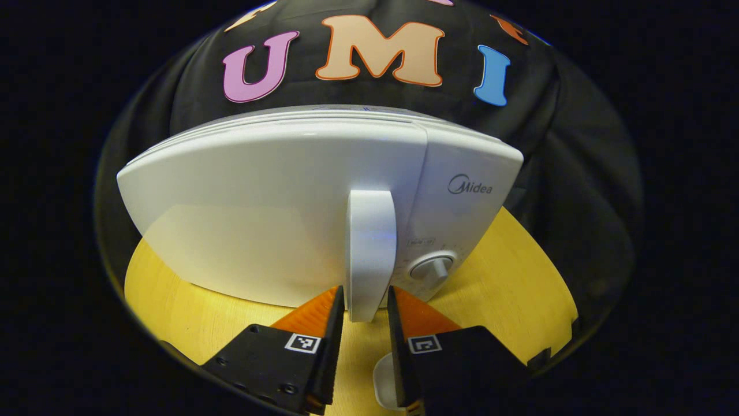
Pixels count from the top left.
camera-to-spot at <459, 194> distance	0.090 m.
shallower of the spot at <256, 156> and the spot at <288, 96>	The spot at <256, 156>.
estimated depth of the spot at <421, 168>	0.077 m.
the spot at <329, 347> distance to camera	0.061 m.
camera range to the spot at <433, 83>	0.376 m.
range the spot at <479, 111> to the spot at <433, 83>	0.181 m.
Distance (the spot at <329, 347>, the spot at <288, 96>)	0.596 m.
